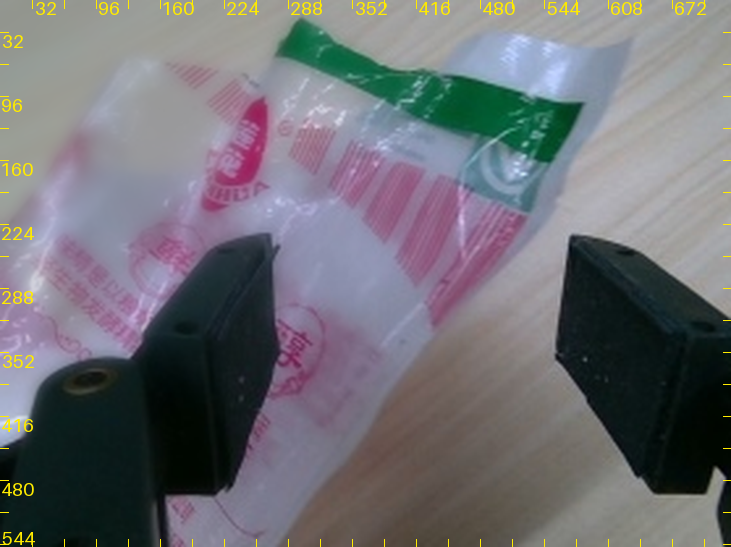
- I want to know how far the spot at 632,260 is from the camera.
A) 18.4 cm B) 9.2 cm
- B
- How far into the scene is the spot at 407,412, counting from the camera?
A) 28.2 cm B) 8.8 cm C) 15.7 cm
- C
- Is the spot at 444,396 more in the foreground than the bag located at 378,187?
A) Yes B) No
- B
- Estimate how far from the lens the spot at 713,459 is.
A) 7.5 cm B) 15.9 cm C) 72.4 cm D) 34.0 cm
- A
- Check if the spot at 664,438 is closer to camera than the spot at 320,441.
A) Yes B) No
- A
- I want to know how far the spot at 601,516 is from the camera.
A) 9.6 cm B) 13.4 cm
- B
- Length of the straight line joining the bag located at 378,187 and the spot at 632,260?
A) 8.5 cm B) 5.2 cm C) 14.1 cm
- B
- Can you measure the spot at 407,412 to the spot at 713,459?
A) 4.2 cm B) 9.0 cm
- B
